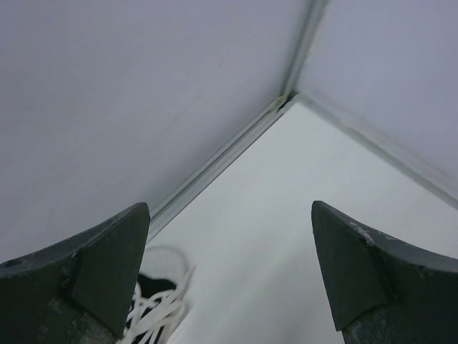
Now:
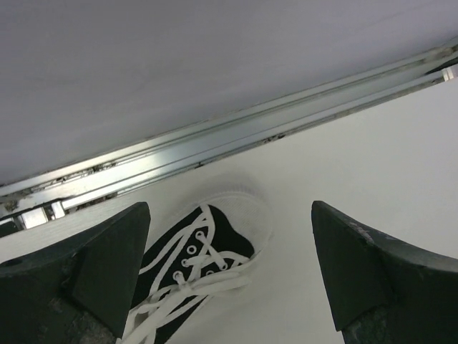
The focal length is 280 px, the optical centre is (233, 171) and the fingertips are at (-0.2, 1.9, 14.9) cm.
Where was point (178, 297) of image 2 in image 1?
[127, 341]
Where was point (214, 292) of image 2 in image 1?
[154, 324]
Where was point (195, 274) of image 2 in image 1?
[135, 321]
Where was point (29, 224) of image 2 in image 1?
out of view
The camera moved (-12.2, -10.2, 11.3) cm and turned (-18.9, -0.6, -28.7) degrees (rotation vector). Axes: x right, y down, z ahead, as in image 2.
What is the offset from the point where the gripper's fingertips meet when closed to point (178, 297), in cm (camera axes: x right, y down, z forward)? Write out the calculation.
In image 1: (127, 341)
Lens distortion: small
Corrected for the turn = (127, 341) rotated by (18.9, 0.6, 28.7) degrees = (100, 175)
Disparity in y = 175 - 297 = -122 px
Pixels from centre = 175 - 171 = 4 px
Depth = (focal length * move down - pixels from centre * move ahead) / disparity = (280 * (-10.2) - 4 * 11.3) / (-122) = (-2856 - 45.2) / (-122) = -2901.2 / (-122) = 23.8 cm
Right of the camera = (x - centre x) * depth / focal length = (178 - 233) * 23.8 / 280 = -4.7 cm
Down from the camera = (y - centre y) * depth / focal length = (297 - 171) * 23.8 / 280 = 10.7 cm
From the fingertips = (right, down, depth) - fingertips = (-4.7, 10.7, 23.8) - (-0.2, 1.9, 14.9) = (-4.5, 8.8, 8.9) cm
If I closed now, would that point be between the fingertips? no
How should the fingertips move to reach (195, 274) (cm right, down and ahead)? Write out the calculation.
In image 1: (135, 321)
Lens distortion: small
Corrected for the turn = (135, 321) rotated by (18.9, 0.6, 28.7) degrees = (113, 163)
Disparity in y = 163 - 274 = -111 px
Pixels from centre = 163 - 171 = -8 px
Depth = (focal length * move down - pixels from centre * move ahead) / disparity = (280 * (-10.2) - (-8) * 11.3) / (-111) = (-2856 - (-90.4)) / (-111) = -2765.6 / (-111) = 24.9 cm
Right of the camera = (x - centre x) * depth / focal length = (195 - 233) * 24.9 / 280 = -3.4 cm
Down from the camera = (y - centre y) * depth / focal length = (274 - 171) * 24.9 / 280 = 9.2 cm
From the fingertips = (right, down, depth) - fingertips = (-3.4, 9.2, 24.9) - (-0.2, 1.9, 14.9) = (-3.2, 7.3, 10.0) cm
If I closed now, would that point be between the fingertips? no
